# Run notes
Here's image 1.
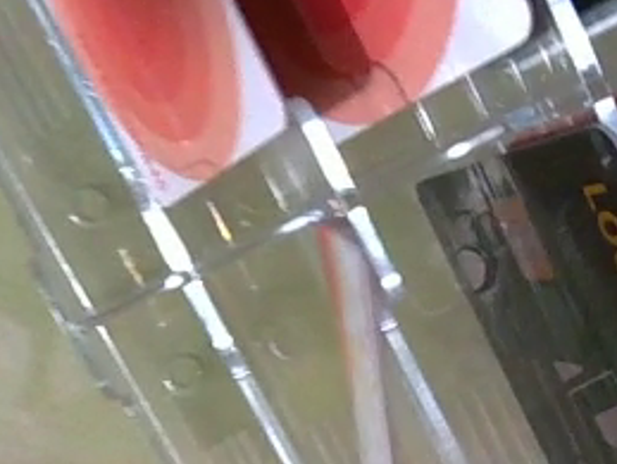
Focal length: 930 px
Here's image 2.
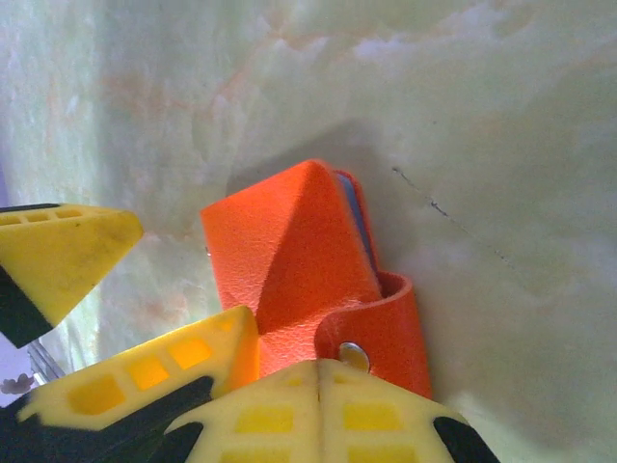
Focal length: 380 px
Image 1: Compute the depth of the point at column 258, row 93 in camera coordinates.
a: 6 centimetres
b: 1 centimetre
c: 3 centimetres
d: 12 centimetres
d
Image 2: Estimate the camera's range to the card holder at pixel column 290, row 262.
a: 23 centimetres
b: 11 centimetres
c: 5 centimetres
b
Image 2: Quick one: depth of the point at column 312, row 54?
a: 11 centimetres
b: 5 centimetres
a
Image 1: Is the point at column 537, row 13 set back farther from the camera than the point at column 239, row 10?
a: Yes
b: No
b
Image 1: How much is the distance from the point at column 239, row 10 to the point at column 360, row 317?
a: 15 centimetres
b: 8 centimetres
b
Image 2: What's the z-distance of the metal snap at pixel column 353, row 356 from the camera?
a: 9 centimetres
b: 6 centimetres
a
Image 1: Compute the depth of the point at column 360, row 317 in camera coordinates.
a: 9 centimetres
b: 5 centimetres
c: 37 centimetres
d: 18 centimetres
d
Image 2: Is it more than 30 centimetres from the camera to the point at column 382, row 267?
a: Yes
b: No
b
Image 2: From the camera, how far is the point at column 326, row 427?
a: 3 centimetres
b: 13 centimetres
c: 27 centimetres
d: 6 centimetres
d
